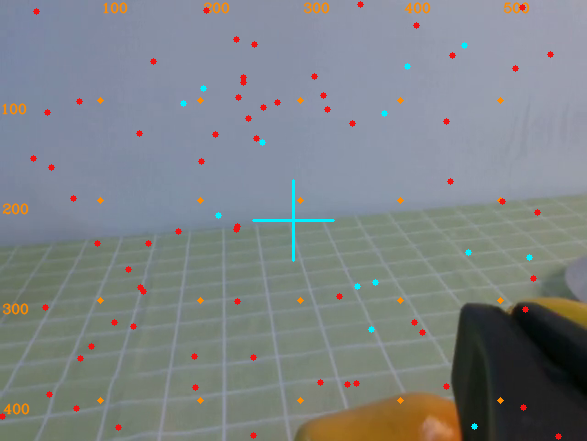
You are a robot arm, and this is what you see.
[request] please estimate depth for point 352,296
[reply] 0.587 m
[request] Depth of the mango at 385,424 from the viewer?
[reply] 0.323 m
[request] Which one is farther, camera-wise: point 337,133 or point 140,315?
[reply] point 337,133
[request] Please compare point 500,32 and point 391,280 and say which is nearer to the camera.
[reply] point 391,280
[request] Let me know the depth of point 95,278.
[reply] 0.685 m
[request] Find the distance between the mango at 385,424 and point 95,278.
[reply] 0.469 m
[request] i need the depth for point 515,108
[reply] 0.757 m
